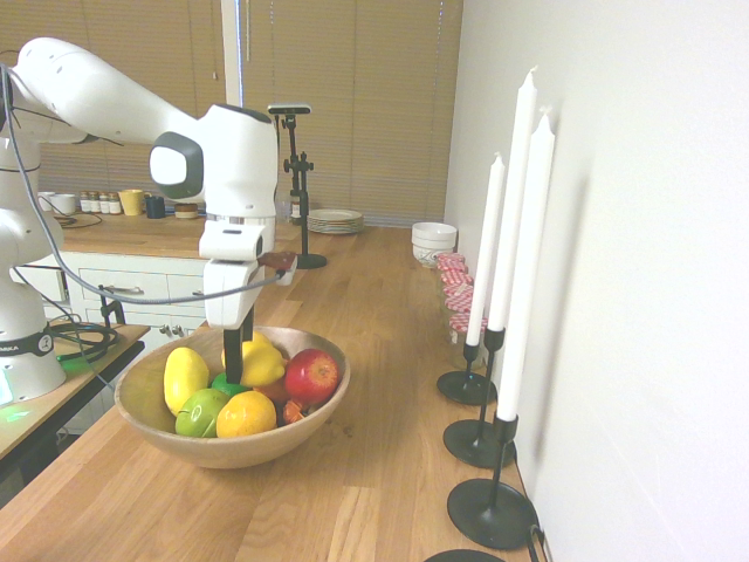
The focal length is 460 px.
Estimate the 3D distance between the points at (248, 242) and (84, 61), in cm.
39.6
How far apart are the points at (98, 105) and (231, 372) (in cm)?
42.5
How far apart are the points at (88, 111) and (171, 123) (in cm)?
10.9
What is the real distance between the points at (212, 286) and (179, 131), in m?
0.21
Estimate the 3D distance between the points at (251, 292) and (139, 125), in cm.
33.3
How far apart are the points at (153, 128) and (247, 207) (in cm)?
28.5
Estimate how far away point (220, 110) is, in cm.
53.0
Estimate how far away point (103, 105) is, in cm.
65.2
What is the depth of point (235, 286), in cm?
51.2
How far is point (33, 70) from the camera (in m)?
0.65
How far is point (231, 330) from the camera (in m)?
0.58
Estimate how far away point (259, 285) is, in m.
0.65
